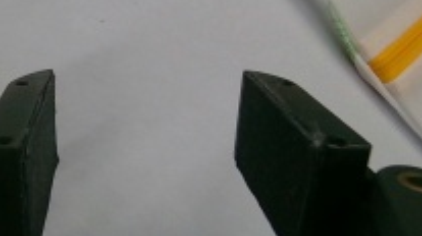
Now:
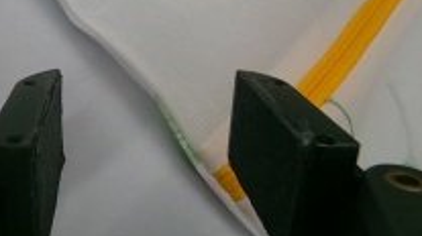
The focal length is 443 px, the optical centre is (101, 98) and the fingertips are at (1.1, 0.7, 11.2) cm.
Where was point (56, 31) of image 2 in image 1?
out of view
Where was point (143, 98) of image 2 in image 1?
[311, 6]
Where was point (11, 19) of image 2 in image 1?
out of view
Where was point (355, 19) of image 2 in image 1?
out of view
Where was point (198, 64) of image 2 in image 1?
out of view
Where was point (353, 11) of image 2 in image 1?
out of view
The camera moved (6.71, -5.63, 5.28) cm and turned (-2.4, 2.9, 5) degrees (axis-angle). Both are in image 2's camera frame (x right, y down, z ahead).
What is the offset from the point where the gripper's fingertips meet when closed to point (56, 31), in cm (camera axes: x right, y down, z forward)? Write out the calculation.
Same point in image 1: out of view, so can't triangulate
Estimated depth ≈ 14.3 cm
Right of the camera = (x − centre x) × depth ÷ focal length = (56 − 101) × 14.3 ÷ 443 = -1.5 cm
Down from the camera = (y − centre y) × depth ÷ focal length = (31 − 98) × 14.3 ÷ 443 = -2.2 cm
From the fingertips = (right, down, depth) − fingertips = (-1.5, -2.2, 14.3) − (1.1, 0.7, 11.2) = (-2.6, -2.9, 3.1) cm
Between the fingers? no
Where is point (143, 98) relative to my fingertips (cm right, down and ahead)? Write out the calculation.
Same point in image 1: (311, 6)
Lens distortion: small
Corrected for the turn = (311, 6) rotated by (2.4, -2.9, -5) degrees = (277, -28)
Disparity in x = 277 − 143 = 134 px
Pixels from centre = 277 − 101 = 176 px
Depth = (focal length × move right − pixels from centre × move ahead) ÷ disparity = (443 × 6.71 − 176 × 5.28) ÷ 134 = (2972.53 − 929.28) ÷ 134 = 2043.25 ÷ 134 = 15.2 cm
Right of the camera = (x − centre x) × depth ÷ focal length = (143 − 101) × 15.2 ÷ 443 = 1.4 cm
Down from the camera = (y − centre y) × depth ÷ focal length = (98 − 98) × 15.2 ÷ 443 = 0.0 cm
From the fingertips = (right, down, depth) − fingertips = (1.4, 0.0, 15.2) − (1.1, 0.7, 11.2) = (0.3, -0.7, 4.0) cm
Between the fingers? no
